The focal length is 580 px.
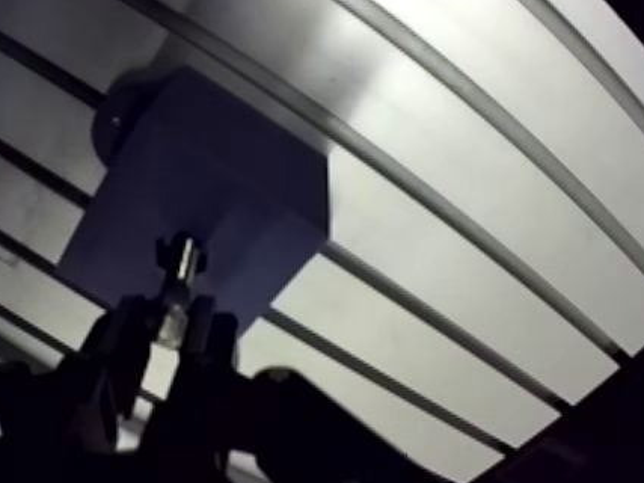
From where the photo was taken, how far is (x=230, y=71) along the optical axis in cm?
23.6

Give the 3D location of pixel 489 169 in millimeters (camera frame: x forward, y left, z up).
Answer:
(257, -77, 33)

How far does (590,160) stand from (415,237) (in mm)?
94

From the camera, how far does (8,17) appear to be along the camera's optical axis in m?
0.217

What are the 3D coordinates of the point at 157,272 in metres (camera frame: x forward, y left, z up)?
(0.204, 0.059, -0.011)

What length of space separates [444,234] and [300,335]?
3.76 inches

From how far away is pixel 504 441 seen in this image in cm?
35.2

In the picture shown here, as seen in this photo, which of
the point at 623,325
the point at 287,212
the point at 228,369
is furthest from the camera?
the point at 623,325

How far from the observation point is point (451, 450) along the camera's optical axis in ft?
1.171

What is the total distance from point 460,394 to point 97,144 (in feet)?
0.799

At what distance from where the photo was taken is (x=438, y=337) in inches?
12.08

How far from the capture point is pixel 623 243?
0.284 metres

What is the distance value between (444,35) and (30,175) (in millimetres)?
205

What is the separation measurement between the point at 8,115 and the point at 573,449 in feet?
6.866

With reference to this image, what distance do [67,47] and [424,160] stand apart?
0.167 metres

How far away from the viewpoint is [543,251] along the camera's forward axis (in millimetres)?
278

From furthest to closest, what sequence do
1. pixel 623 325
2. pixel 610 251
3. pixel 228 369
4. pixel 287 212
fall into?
pixel 623 325 > pixel 610 251 > pixel 287 212 > pixel 228 369

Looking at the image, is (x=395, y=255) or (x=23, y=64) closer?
(x=23, y=64)

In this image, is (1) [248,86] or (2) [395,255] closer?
(1) [248,86]

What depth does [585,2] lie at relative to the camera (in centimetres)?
21.5

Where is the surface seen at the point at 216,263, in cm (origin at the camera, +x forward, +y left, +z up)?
(20.1, 3.7, -0.8)

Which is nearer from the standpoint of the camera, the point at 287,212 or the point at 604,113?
the point at 287,212

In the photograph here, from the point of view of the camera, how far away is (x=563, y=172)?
265mm
